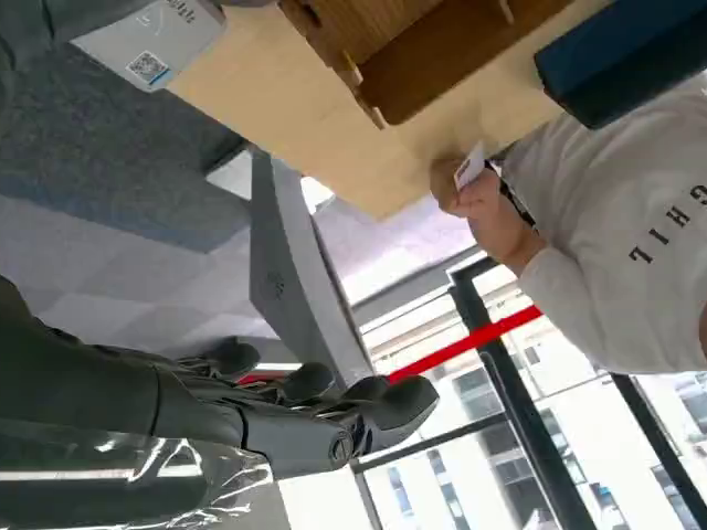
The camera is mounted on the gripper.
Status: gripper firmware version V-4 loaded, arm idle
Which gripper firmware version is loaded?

The gripper firmware version is V-4.

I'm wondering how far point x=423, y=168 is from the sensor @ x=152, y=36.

approx. 44.8 centimetres

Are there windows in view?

Yes, there are.

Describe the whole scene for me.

The view is rotated, with a light wood surface at the top holding a brown wooden tray or box, a dark blue box and a white item with a QR code. A person in a white top with dark lettering holds a small white card at the right, and a dark robotic hand with clear plastic around it reaches in from the lower left. Behind them are a grey floor, a red strip and bright windows looking out on buildings.

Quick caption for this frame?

A tilted wrist-camera view of a dark robotic hand near a light wood table, with a person in a white top holding a small card at the table's edge.

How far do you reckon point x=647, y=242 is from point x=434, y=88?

approx. 66.3 centimetres

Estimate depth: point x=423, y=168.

approx. 69.6 centimetres

